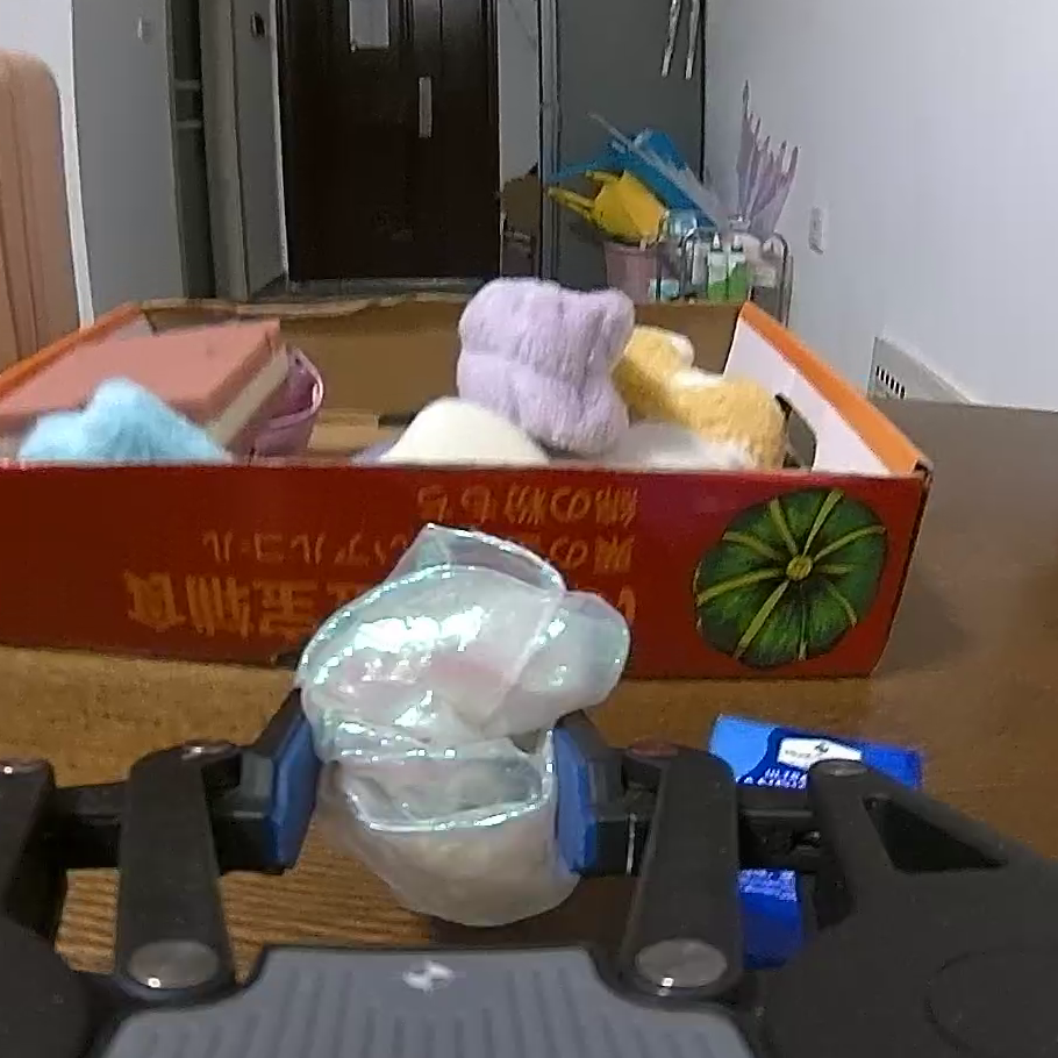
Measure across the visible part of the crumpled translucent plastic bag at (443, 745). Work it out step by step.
True size ≈ 6.2 cm
Endpoints: (406, 906), (492, 537)
Size in pixels = √((492 - 406)² + (906 - 537)²) = 379 px
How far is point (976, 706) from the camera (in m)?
0.231
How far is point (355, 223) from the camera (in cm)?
468.7
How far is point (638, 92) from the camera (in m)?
2.636
